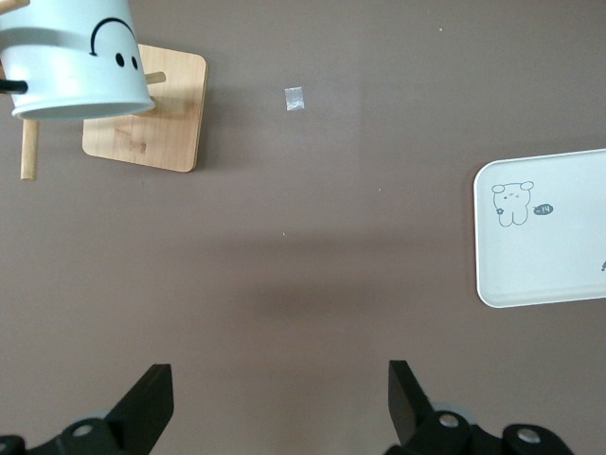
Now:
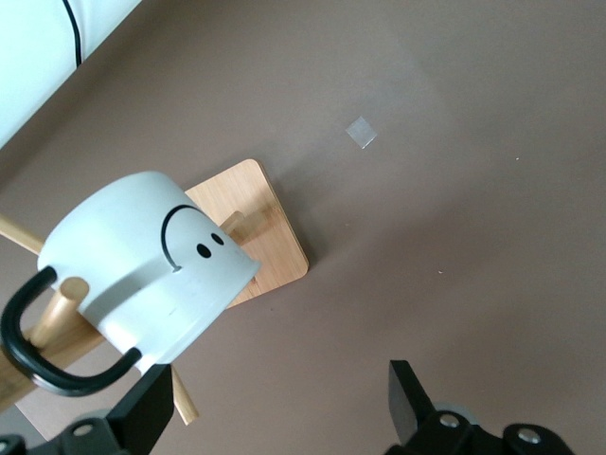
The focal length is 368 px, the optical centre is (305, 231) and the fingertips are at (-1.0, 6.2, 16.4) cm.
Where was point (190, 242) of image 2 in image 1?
[114, 47]
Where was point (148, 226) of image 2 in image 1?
[91, 12]
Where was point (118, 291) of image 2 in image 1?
[38, 35]
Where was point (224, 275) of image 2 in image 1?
[124, 84]
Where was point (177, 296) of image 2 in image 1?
[81, 70]
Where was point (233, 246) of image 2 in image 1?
[143, 76]
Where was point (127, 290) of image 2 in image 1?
[46, 39]
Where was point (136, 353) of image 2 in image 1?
[23, 86]
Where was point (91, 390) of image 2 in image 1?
out of view
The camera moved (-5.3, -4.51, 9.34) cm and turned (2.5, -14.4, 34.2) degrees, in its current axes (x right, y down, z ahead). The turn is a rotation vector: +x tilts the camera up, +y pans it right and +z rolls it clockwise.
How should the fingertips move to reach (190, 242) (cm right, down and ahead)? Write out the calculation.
Same point in image 1: (114, 47)
Lens distortion: small
Corrected for the turn = (114, 47) rotated by (-2.5, 14.4, -34.2) degrees = (162, 181)
Disparity in y = 181 - 242 = -61 px
Pixels from centre = 181 - 231 = -50 px
Depth = (focal length * move down - pixels from centre * move ahead) / disparity = (368 * (-4.51) - (-50) * 9.34) / (-61) = (-1659.68 - (-467)) / (-61) = -1192.68 / (-61) = 19.6 cm
Right of the camera = (x - centre x) * depth / focal length = (190 - 305) * 19.6 / 368 = -6.1 cm
Down from the camera = (y - centre y) * depth / focal length = (242 - 231) * 19.6 / 368 = 0.6 cm
From the fingertips = (right, down, depth) - fingertips = (-6.1, 0.6, 19.6) - (-1.0, 6.2, 16.4) = (-5.1, -5.6, 3.2) cm
Is that point where the fingertips would close? no
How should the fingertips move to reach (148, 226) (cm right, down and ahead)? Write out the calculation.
Same point in image 1: (91, 12)
Lens distortion: small
Corrected for the turn = (91, 12) rotated by (-2.5, 14.4, -34.2) degrees = (133, 169)
Disparity in y = 169 - 226 = -57 px
Pixels from centre = 169 - 231 = -62 px
Depth = (focal length * move down - pixels from centre * move ahead) / disparity = (368 * (-4.51) - (-62) * 9.34) / (-57) = (-1659.68 - (-579.08)) / (-57) = -1080.6 / (-57) = 19.0 cm
Right of the camera = (x - centre x) * depth / focal length = (148 - 305) * 19.0 / 368 = -8.1 cm
Down from the camera = (y - centre y) * depth / focal length = (226 - 231) * 19.0 / 368 = -0.3 cm
From the fingertips = (right, down, depth) - fingertips = (-8.1, -0.3, 19.0) - (-1.0, 6.2, 16.4) = (-7.1, -6.5, 2.6) cm
Is that point where the fingertips would close? no
